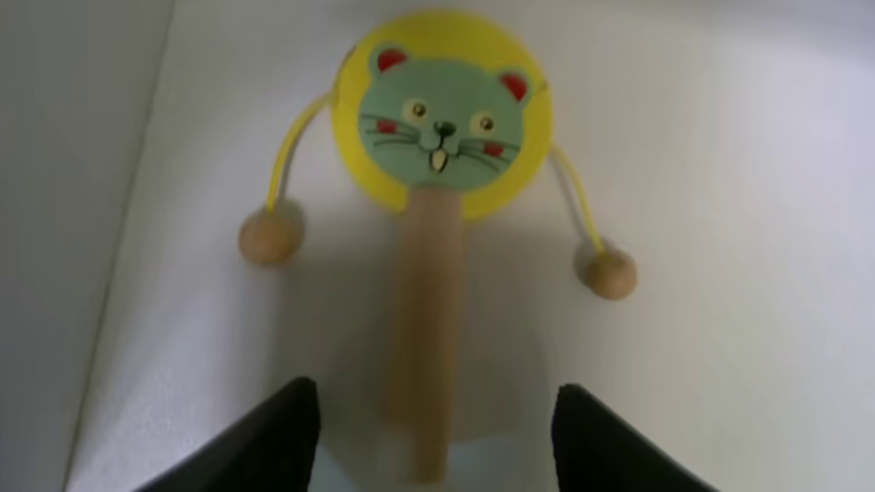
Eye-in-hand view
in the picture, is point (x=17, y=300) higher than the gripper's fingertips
Yes

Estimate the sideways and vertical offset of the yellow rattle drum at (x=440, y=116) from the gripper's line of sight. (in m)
Right: 0.000 m and up: 0.050 m

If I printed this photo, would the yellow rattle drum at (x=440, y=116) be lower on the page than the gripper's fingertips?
No

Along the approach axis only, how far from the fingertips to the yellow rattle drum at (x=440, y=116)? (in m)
Approximately 0.043 m

